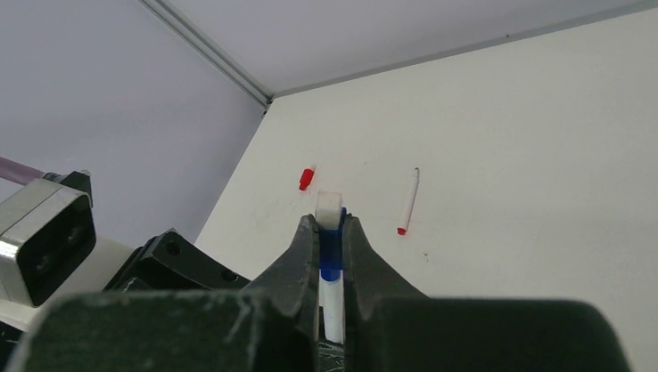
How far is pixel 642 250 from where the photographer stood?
10.92 inches

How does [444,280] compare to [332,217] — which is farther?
[444,280]

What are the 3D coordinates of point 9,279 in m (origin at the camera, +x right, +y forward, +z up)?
(-0.128, 0.157, -0.038)

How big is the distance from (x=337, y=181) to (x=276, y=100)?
14.27 inches

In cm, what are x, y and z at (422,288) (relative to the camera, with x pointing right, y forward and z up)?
(9.2, 37.7, -10.1)

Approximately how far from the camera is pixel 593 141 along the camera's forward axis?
34.4 cm

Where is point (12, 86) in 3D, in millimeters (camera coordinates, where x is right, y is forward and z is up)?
(-490, 598, 154)

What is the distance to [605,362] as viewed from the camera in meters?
0.031

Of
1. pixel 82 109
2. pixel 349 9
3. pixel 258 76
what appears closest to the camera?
pixel 349 9

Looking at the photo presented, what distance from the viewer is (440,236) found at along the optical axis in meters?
0.394

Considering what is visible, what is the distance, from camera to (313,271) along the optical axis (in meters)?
0.092

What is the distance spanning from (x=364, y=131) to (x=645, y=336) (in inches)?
15.84

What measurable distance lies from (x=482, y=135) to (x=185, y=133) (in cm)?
59.0

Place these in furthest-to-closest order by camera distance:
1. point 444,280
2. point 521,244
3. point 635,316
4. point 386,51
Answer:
point 386,51, point 444,280, point 521,244, point 635,316

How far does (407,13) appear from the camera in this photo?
1.719 feet

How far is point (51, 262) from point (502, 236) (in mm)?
335

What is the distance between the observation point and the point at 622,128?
333 millimetres

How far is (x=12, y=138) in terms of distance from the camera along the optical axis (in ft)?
1.971

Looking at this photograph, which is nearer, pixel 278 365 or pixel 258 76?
pixel 278 365

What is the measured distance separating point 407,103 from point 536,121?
0.619 ft

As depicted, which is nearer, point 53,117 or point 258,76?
point 53,117

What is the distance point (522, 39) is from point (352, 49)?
263 mm

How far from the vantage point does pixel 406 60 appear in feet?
2.018
